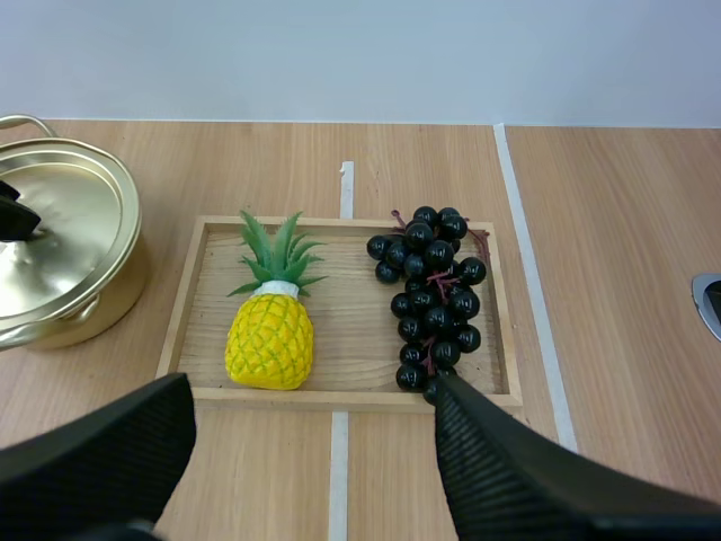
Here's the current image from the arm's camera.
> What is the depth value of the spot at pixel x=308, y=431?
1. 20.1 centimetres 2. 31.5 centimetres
2
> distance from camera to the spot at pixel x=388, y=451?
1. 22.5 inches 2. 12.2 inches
2
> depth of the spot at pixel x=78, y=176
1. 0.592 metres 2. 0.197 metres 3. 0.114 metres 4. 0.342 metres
4
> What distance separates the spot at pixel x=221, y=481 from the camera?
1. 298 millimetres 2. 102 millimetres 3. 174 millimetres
1
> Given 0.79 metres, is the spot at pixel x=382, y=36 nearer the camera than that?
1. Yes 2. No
1
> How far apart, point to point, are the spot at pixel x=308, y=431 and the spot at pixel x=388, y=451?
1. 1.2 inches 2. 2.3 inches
2
